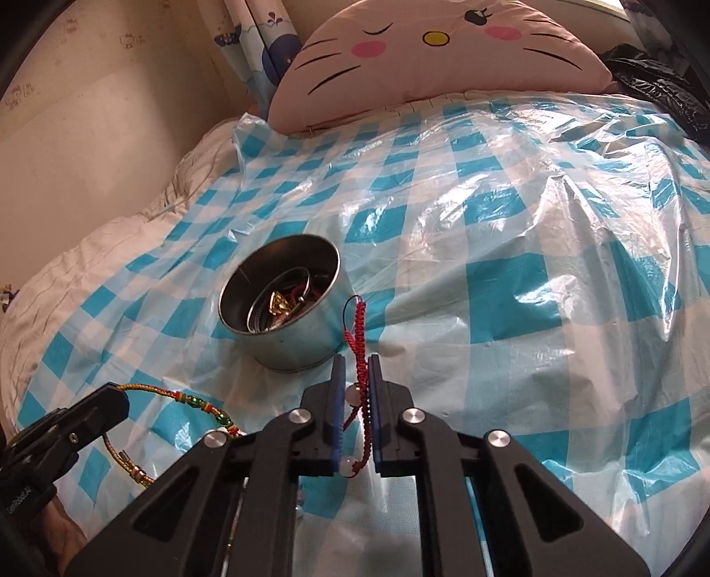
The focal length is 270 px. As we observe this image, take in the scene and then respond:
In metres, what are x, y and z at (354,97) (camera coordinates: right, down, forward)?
(-0.006, -0.581, 0.637)

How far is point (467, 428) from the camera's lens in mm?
117

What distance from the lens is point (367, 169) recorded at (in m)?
0.397

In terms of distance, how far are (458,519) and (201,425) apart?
0.192 m

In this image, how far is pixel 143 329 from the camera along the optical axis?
0.265 metres

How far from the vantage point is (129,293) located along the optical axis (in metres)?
0.301

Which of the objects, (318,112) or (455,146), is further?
(318,112)

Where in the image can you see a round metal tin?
(284,306)

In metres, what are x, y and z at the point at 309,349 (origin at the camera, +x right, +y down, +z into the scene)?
(-0.030, 0.033, 0.172)

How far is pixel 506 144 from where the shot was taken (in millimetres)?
296

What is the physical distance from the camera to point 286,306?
0.683 ft

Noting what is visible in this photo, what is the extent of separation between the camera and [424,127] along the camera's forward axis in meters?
0.484

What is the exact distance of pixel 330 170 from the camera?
463 millimetres

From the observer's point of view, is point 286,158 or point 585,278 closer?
point 585,278

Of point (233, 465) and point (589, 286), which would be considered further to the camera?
point (589, 286)

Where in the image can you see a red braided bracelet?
(360,351)

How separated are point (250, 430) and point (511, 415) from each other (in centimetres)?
15.6

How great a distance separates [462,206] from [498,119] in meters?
0.366

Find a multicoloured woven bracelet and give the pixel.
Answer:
[195,401]

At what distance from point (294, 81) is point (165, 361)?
822 mm
